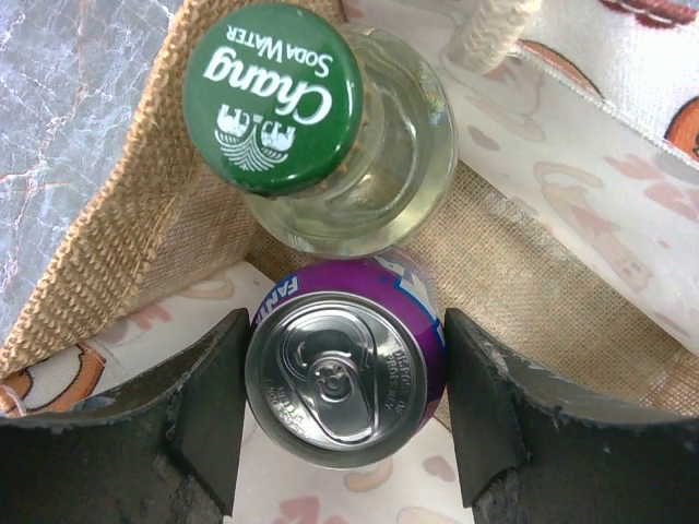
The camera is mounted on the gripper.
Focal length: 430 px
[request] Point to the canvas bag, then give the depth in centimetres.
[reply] <142, 218>, 9.5 cm
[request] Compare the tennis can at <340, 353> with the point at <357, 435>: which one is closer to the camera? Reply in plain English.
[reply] I'd need a view that shows the tennis can, and this one doesn't.
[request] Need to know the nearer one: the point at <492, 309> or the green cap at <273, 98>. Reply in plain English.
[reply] It looks like the green cap at <273, 98> is nearer.
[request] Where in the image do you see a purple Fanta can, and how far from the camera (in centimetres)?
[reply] <345, 377>, 11.4 cm
